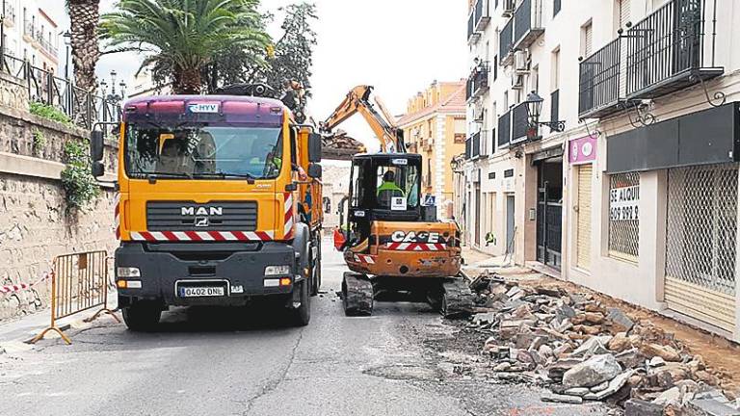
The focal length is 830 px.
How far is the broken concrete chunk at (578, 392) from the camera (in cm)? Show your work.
Edges: (563, 392), (589, 392)
True span ~ 25.1 cm
Span in pixels = 589 - 563 = 26 px
Distance = focal length * true span / span in pixels = 830 * 25.1 / 26 = 801.3 cm
